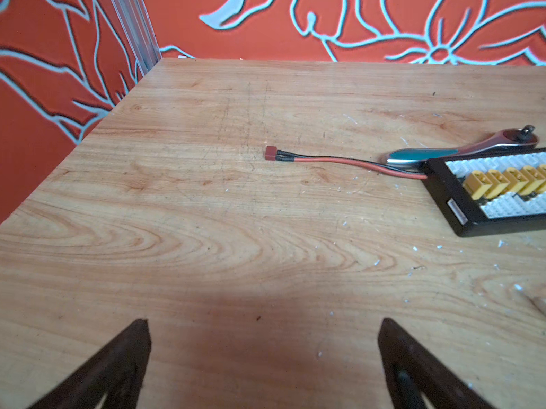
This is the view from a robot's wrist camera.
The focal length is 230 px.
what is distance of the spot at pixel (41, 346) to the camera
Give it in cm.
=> 14.8 cm.
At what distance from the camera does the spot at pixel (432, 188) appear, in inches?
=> 8.3 in.
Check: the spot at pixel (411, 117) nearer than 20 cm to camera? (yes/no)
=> No.
